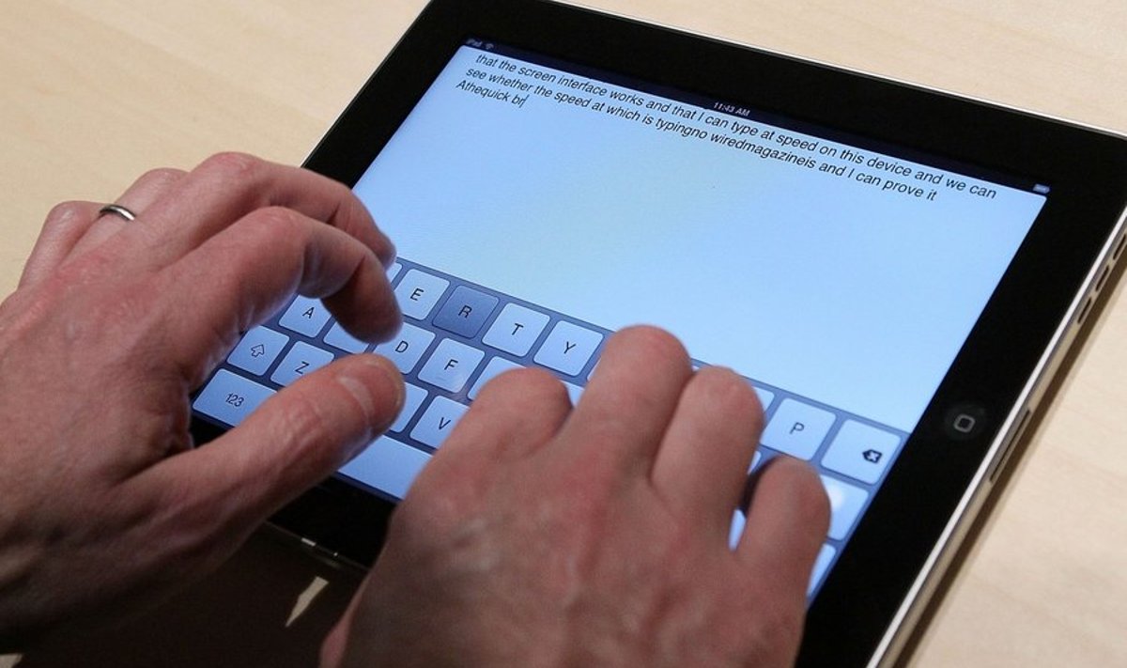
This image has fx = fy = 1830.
The length of the tablet screen is about 20.6cm.
The range from the camera to the tablet screen is 50.7cm.
